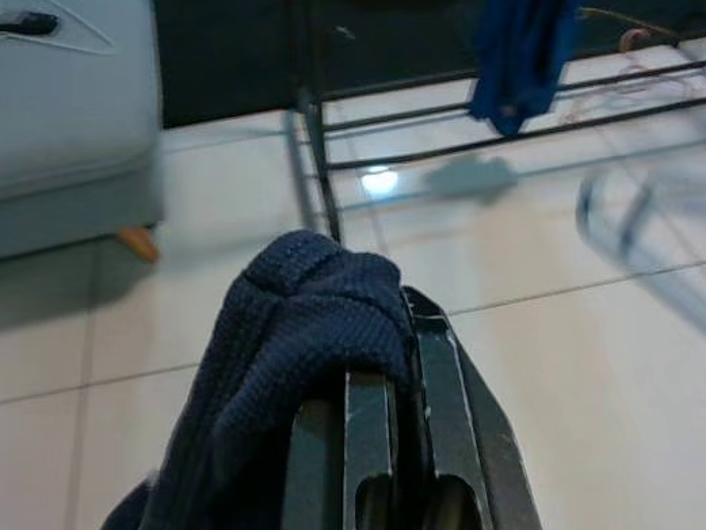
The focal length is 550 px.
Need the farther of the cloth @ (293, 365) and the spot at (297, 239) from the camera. That would be the spot at (297, 239).
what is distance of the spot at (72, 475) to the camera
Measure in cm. That's 85.7 centimetres.
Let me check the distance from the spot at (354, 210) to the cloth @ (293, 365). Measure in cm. Somewhere around 107.0 centimetres.
